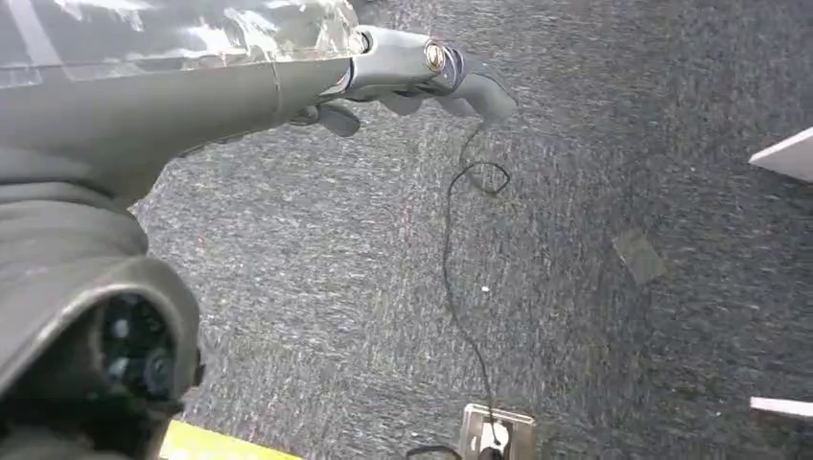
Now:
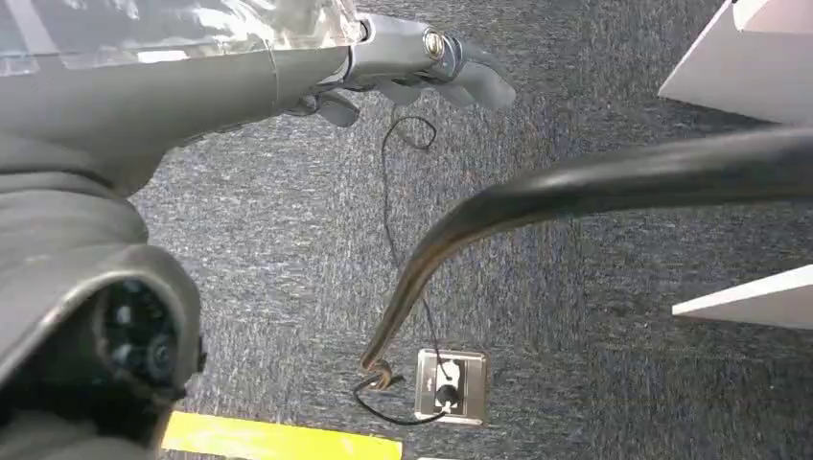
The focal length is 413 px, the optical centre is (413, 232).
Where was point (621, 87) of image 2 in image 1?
[708, 150]
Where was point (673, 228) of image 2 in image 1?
[757, 310]
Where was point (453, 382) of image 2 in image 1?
[500, 446]
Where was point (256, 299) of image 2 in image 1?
[304, 327]
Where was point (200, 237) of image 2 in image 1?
[256, 255]
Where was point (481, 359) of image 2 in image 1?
[531, 424]
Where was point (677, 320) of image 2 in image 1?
[755, 414]
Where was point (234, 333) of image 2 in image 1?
[278, 358]
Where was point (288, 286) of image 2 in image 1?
[337, 317]
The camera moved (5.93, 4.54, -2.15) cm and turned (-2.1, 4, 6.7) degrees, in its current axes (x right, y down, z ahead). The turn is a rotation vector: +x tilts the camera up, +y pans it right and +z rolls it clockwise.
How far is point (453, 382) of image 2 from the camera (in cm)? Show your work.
Match in image 1: (500, 446)
Lens distortion: small
Corrected for the turn = (500, 446) rotated by (2.1, -4, -6.7) degrees = (492, 415)
Parallax in x = 492 − 453 = 39 px
Pixels from centre = 492 − 413 = 79 px
Depth = (focal length × move right − pixels from centre × move ahead) ÷ parallax = (413 × 5.93 − 79 × (-2.15)) ÷ 39 = (2449.09 − (-169.85)) ÷ 39 = 2618.94 ÷ 39 = 67.2 cm
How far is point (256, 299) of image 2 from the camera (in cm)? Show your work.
Match in image 1: (304, 327)
Lens distortion: small
Corrected for the turn = (304, 327) rotated by (2.1, -4, -6.7) degrees = (285, 327)
Parallax in x = 285 − 256 = 29 px
Pixels from centre = 285 − 413 = -128 px
Depth = (focal length × move right − pixels from centre × move ahead) ÷ parallax = (413 × 5.93 − (-128) × (-2.15)) ÷ 29 = (2449.09 − 275.2) ÷ 29 = 2173.89 ÷ 29 = 75.0 cm
